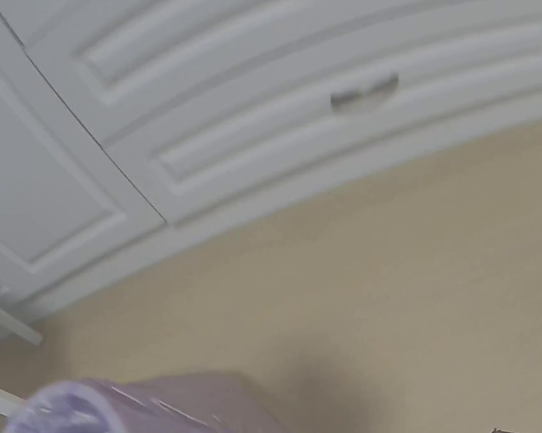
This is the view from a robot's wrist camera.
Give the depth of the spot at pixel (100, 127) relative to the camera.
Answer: 47.8 cm.
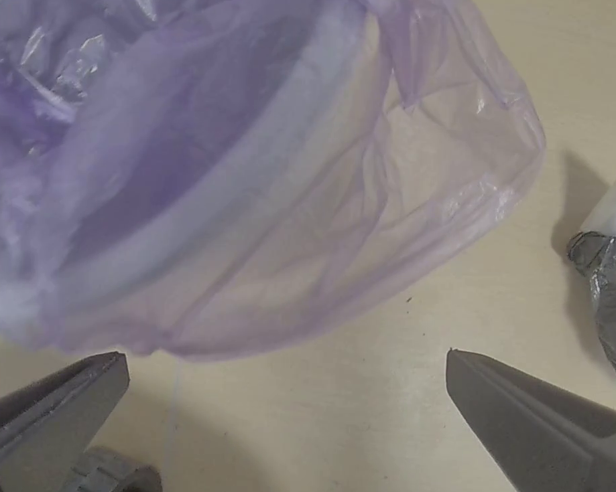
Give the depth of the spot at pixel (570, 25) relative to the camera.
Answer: 29.5 cm.
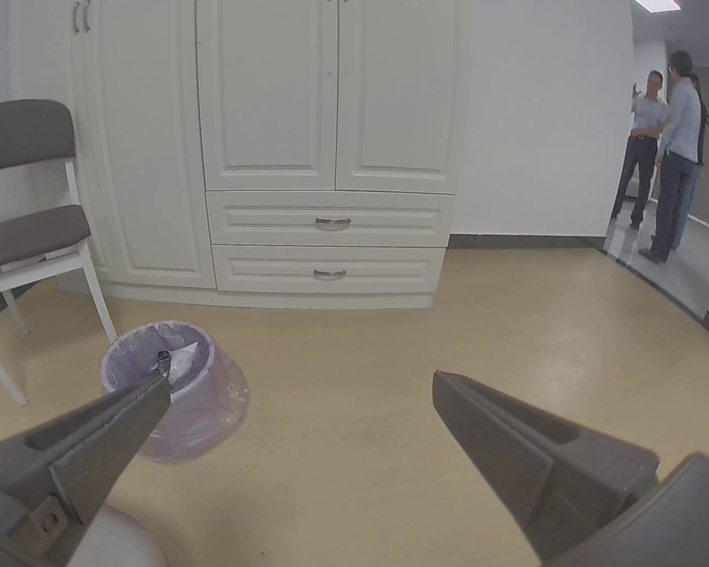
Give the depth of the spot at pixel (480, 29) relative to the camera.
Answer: 104.8 cm.
